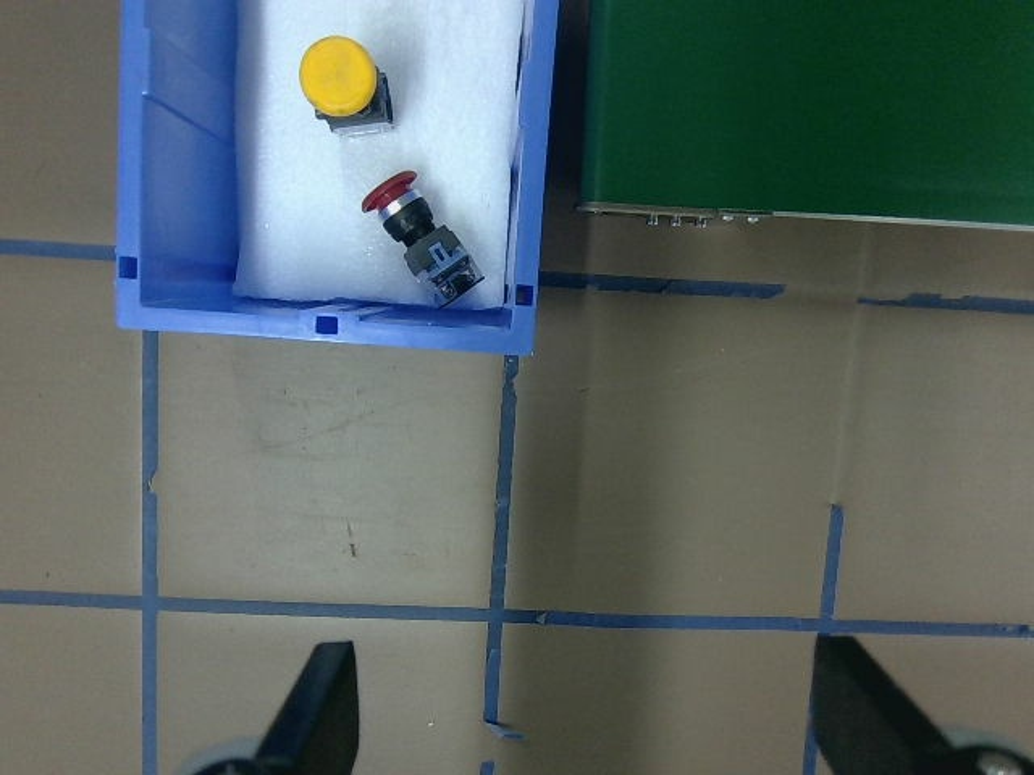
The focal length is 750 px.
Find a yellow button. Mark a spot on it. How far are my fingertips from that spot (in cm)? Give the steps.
Where the fingertips would meet: at (579, 658), depth ≈ 16.0 cm
Yellow button: at (340, 71), depth ≈ 37.8 cm
Ahead = object depth - fingertip depth = 37.8 - 16.0 = 21.8 cm
Right of the fingertips ≈ -10.4 cm
Down from the fingertips ≈ -21.9 cm
Total distance = √(ahead² + right² + down²) = √(21.8² + (-10.4)² + (-21.9)²) = 32.6 cm
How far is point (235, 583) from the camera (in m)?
0.520
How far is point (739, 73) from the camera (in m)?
0.425
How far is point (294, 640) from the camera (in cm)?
52.7
